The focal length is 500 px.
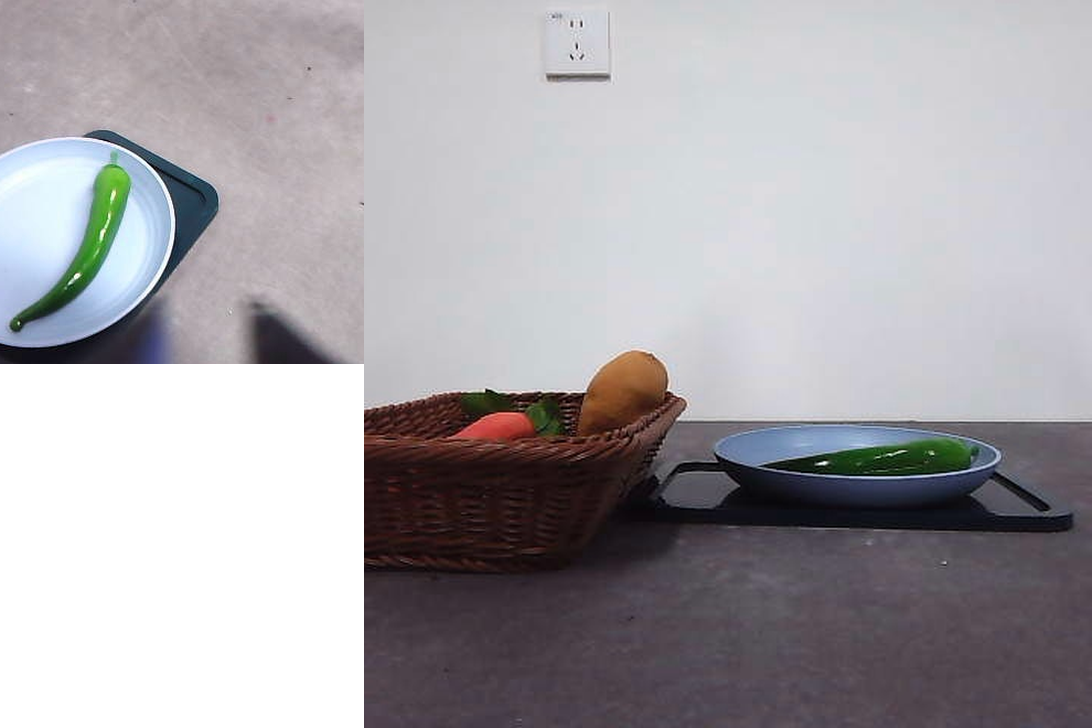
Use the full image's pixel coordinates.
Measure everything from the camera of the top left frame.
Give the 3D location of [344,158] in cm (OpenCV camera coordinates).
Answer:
(15.9, -2.3, 48.4)

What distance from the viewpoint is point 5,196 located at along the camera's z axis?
1.558ft

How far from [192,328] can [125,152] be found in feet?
0.586

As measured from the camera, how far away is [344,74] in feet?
1.804

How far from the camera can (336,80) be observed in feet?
1.788

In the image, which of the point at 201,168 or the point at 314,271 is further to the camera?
the point at 201,168

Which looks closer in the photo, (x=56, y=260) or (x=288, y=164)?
(x=56, y=260)

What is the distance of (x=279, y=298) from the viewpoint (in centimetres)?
40.4

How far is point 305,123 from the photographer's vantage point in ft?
1.683

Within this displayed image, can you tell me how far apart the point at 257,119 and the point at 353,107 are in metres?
0.101

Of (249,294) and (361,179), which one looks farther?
(361,179)

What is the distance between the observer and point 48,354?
0.391 meters

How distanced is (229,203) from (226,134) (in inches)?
3.27

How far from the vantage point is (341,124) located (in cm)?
50.9

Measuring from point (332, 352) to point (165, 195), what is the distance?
0.190 metres

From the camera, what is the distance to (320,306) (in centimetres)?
39.8

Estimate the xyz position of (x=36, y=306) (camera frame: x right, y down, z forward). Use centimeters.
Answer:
(-11.7, 10.1, 40.7)

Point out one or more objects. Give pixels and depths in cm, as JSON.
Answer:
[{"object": "pepper", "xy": [90, 244], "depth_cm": 43.0}]
